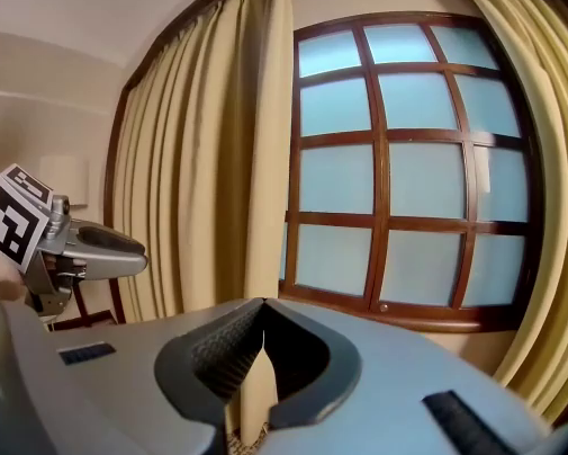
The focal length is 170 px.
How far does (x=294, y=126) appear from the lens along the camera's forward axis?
1.804 ft

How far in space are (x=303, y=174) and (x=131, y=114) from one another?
1223 mm

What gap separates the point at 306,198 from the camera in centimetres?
56.5

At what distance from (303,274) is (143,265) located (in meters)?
0.51

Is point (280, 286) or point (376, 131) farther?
point (280, 286)

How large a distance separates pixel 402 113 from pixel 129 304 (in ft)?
5.69

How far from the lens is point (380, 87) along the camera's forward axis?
40.5 centimetres

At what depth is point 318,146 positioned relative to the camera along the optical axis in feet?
1.72

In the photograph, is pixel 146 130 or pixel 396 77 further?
pixel 146 130

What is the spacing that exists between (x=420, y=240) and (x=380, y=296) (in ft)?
0.67

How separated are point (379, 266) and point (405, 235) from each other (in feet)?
0.38

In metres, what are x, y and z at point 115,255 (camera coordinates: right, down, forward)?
(-0.176, 0.036, 0.130)

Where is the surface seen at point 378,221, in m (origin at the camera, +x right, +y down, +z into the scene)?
(0.280, -0.013, 0.475)

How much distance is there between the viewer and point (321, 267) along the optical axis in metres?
0.57

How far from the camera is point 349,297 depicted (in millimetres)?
532

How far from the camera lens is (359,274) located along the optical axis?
0.52m

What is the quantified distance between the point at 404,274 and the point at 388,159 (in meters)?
0.34

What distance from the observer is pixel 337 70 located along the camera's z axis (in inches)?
17.56

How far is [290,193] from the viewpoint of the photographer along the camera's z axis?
0.59 metres

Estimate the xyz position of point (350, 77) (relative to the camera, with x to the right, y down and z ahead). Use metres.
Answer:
(0.246, -0.505, 0.436)
